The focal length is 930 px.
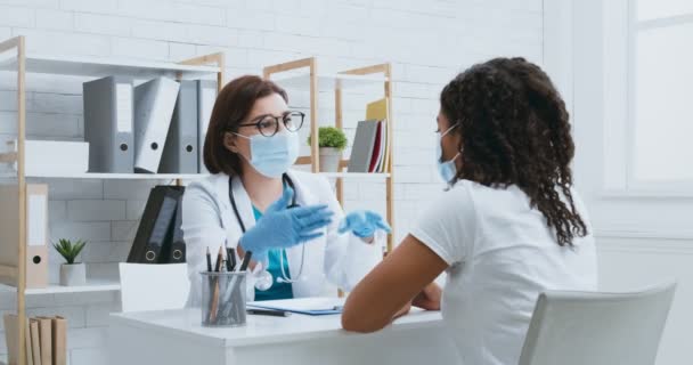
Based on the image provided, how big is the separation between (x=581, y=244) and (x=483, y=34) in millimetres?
2960

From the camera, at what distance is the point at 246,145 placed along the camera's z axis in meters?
2.53

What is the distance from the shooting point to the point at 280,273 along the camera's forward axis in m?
2.46

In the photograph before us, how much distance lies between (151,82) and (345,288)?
1.24m

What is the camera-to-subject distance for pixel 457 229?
1636mm

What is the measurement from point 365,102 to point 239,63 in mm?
651

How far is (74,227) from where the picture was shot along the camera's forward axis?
11.1 ft

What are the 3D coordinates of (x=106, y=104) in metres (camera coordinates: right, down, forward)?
(-0.81, -0.26, 3.13)

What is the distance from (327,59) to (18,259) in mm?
1649

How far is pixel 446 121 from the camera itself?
5.94 feet

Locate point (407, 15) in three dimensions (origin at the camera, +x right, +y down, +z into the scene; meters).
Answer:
(0.28, -0.78, 4.32)

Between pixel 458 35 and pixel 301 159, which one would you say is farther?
pixel 458 35

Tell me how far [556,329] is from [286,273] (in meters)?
1.19

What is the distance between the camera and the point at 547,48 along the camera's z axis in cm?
472

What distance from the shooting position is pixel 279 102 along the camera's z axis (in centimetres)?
255

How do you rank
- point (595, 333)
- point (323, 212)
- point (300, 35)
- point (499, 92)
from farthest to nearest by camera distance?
1. point (300, 35)
2. point (323, 212)
3. point (499, 92)
4. point (595, 333)

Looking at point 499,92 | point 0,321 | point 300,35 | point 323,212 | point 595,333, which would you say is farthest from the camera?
point 300,35

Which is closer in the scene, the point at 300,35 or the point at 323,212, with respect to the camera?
the point at 323,212

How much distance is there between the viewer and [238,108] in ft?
8.32

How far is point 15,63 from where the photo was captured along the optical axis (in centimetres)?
302

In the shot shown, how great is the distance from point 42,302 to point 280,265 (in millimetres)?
1272

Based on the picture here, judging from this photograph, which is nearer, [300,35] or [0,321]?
[0,321]

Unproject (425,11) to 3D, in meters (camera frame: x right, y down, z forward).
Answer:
(0.37, -0.80, 4.38)
